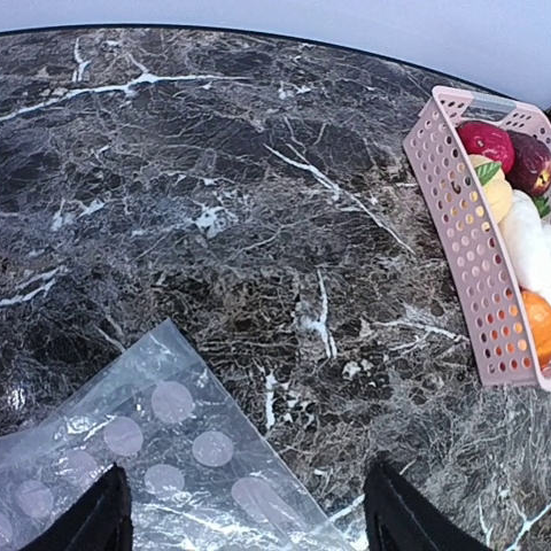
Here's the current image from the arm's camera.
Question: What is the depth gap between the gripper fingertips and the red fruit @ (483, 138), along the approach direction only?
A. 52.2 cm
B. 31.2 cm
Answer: B

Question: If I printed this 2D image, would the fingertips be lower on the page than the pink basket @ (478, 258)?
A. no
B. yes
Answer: B

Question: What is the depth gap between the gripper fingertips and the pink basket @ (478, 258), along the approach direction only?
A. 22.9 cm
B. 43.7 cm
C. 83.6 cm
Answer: A

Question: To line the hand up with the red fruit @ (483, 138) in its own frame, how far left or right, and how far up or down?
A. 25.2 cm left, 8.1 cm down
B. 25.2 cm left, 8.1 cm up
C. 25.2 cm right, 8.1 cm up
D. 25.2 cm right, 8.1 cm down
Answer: C

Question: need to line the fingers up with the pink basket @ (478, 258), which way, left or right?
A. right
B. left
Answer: A

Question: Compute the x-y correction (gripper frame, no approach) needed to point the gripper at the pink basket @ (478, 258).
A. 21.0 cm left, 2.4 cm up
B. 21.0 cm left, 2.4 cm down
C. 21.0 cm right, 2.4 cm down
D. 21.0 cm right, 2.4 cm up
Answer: C

